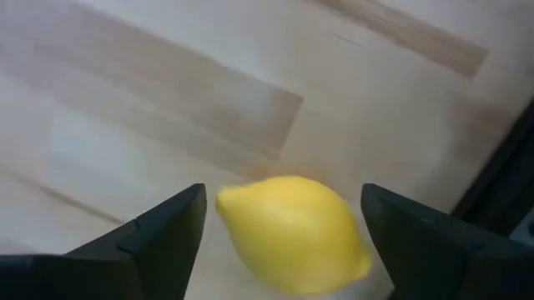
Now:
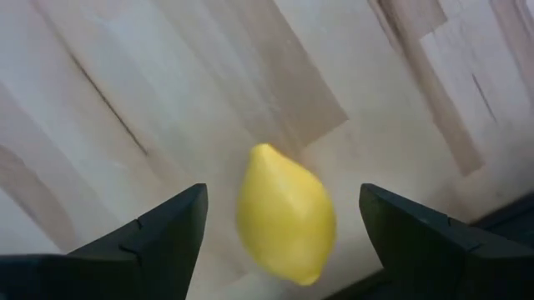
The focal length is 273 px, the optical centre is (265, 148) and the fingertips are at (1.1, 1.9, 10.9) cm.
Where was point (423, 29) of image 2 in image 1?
out of view
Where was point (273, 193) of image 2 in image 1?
[270, 224]
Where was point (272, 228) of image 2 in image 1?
[280, 257]
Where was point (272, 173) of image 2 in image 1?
[256, 201]
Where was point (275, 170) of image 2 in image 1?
[257, 196]
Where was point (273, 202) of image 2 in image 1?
[274, 235]
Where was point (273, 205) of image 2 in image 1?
[274, 237]
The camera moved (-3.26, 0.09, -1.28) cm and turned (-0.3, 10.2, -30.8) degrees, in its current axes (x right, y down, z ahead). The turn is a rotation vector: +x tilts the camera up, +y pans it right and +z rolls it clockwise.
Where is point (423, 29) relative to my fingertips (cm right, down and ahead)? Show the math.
In image 1: out of view, so can't triangulate
Depth ~ 11.8 cm
Right of the camera = (x - centre x) * depth / focal length = (423 - 265) * 11.8 / 273 = 6.8 cm
Down from the camera = (y - centre y) * depth / focal length = (29 - 148) * 11.8 / 273 = -5.1 cm
Offset = (right, down, depth) - fingertips = (6.8, -5.1, 11.8) - (1.1, 1.9, 10.9) = (5.7, -7.0, 0.9) cm
Would the fingertips close on that exact spot? no
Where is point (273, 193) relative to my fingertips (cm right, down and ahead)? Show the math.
In image 1: (270, 224)
Lens distortion: small
With the camera's turn undone = (270, 224) rotated by (0.3, -10.2, 30.8) degrees = (183, 203)
Parallax in x = 183 - 273 = -90 px
Pixels from centre = 183 - 265 = -82 px
Depth = (focal length * move right - pixels from centre * move ahead) / parallax = (273 * (-3.26) - (-82) * (-1.28)) / (-90) = (-889.98 - 104.96) / (-90) = -994.94 / (-90) = 11.1 cm
Right of the camera = (x - centre x) * depth / focal length = (273 - 265) * 11.1 / 273 = 0.3 cm
Down from the camera = (y - centre y) * depth / focal length = (193 - 148) * 11.1 / 273 = 1.8 cm
Offset = (right, down, depth) - fingertips = (0.3, 1.8, 11.1) - (1.1, 1.9, 10.9) = (-0.8, -0.1, 0.2) cm
Would the fingertips close on that exact spot? yes
